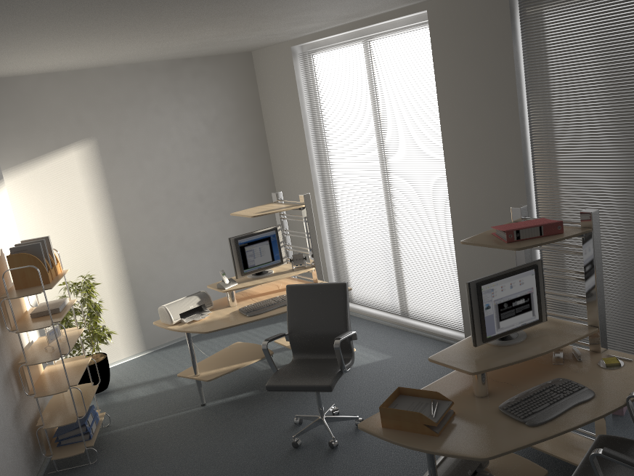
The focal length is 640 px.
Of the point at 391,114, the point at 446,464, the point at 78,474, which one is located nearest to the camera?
the point at 446,464

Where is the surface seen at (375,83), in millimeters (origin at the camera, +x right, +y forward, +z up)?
(546, 5953, 1434)

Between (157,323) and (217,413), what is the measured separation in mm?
916

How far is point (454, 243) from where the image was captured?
558 cm

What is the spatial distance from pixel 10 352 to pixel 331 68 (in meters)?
3.97

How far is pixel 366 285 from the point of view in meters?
6.89

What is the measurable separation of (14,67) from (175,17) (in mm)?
2087

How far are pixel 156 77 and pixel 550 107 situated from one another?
161 inches

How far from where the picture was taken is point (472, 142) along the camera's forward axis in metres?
5.13

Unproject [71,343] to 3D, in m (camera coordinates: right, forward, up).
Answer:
(-1.85, 4.92, -0.79)

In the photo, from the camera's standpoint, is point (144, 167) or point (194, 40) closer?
point (194, 40)

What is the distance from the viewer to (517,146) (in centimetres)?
478

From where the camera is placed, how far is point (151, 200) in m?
6.88

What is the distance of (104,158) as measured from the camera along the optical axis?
656 cm

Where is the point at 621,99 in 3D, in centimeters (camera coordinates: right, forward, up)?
(197, 412, 90)

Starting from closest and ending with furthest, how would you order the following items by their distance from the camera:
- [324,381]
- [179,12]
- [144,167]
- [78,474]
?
[179,12], [324,381], [78,474], [144,167]

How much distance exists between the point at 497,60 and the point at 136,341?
4605 millimetres

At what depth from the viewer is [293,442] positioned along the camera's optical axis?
4.60 metres

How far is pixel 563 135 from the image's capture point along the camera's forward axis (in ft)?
14.9

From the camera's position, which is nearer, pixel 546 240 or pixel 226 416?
pixel 546 240

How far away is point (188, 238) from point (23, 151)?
1.88 metres

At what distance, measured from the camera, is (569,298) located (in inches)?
191

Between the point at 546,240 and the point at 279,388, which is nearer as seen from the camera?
the point at 546,240
